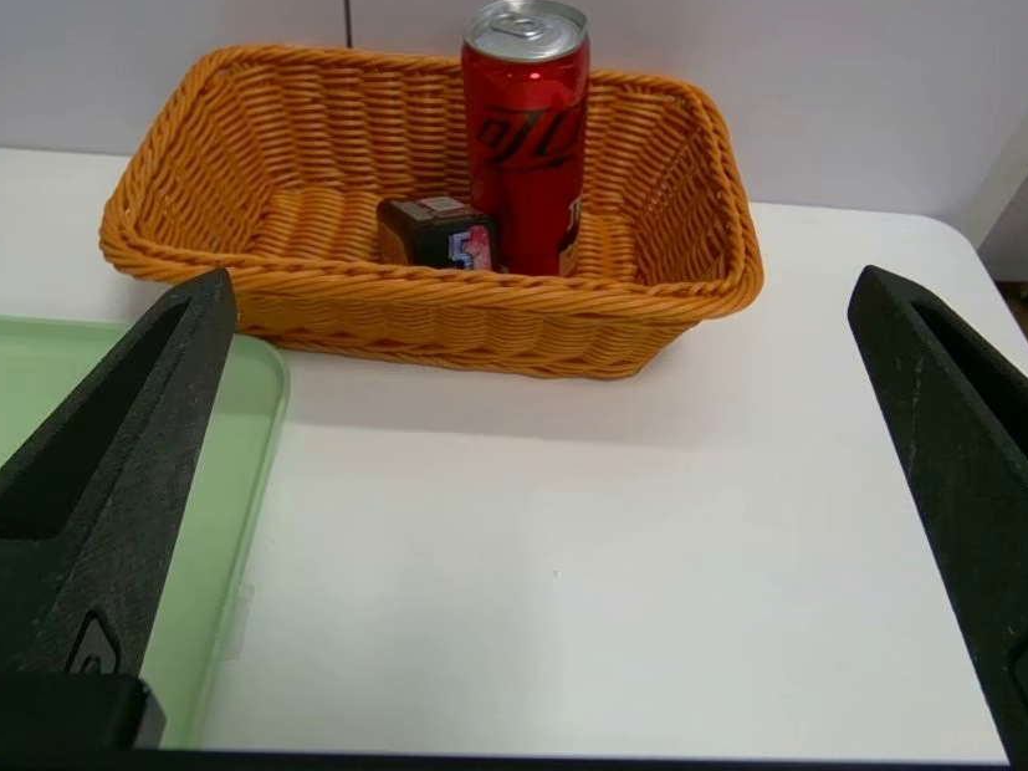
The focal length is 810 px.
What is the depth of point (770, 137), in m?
0.50
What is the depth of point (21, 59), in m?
0.49
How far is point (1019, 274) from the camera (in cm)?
156.3
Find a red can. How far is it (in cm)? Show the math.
Pixel: (527, 45)
Edge pixels: (469, 137), (584, 137)
Apparent span = 584 - 469 = 115 px
Real span ~ 5.2 cm
Depth = focal length * real span / apparent span = 810 * 5.2 / 115 = 36.6 cm
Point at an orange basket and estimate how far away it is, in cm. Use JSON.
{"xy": [300, 132], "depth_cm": 48.8}
